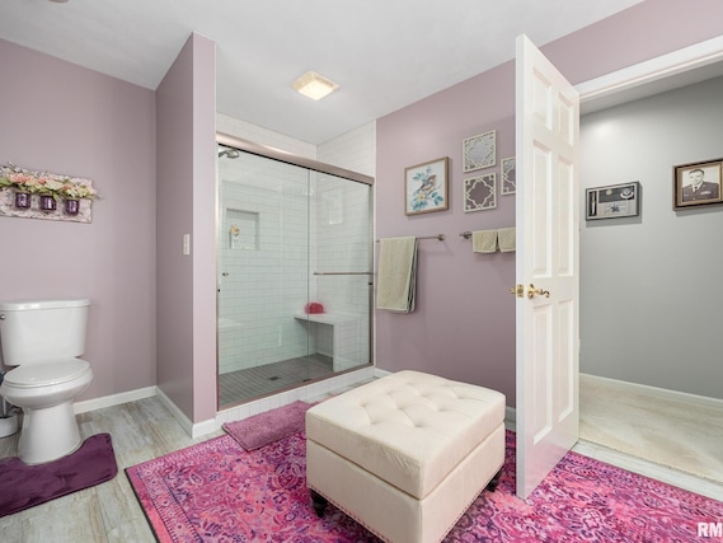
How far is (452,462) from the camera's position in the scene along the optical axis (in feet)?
4.05

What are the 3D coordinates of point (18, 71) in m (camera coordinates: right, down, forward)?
(-2.25, -1.31, 2.13)

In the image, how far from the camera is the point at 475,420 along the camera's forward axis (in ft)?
4.54

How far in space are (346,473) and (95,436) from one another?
1.73 meters

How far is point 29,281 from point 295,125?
8.29 ft

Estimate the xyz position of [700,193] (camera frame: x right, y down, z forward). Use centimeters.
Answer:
(252, -58, 256)

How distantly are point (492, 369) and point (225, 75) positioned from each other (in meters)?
2.97

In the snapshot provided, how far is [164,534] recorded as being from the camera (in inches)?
50.6

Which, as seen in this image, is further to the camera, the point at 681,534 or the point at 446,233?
the point at 446,233

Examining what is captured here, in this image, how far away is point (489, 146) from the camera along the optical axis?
2.45 metres

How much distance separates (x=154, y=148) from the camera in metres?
2.69

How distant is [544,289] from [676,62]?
1.34 meters

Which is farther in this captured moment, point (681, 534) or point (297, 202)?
point (297, 202)

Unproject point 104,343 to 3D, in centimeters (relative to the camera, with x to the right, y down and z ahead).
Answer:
(-194, 55, 248)

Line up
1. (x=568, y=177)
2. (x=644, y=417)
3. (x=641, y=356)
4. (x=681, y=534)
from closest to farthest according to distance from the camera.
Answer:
1. (x=681, y=534)
2. (x=568, y=177)
3. (x=644, y=417)
4. (x=641, y=356)

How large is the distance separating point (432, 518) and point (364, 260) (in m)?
2.37

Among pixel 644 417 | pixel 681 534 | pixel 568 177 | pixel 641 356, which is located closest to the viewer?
pixel 681 534

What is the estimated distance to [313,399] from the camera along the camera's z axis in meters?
2.72

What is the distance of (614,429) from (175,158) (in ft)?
11.3

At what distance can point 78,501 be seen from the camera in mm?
1462

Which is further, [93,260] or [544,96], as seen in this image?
[93,260]

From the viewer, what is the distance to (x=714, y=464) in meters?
1.81

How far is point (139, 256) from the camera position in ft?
8.64
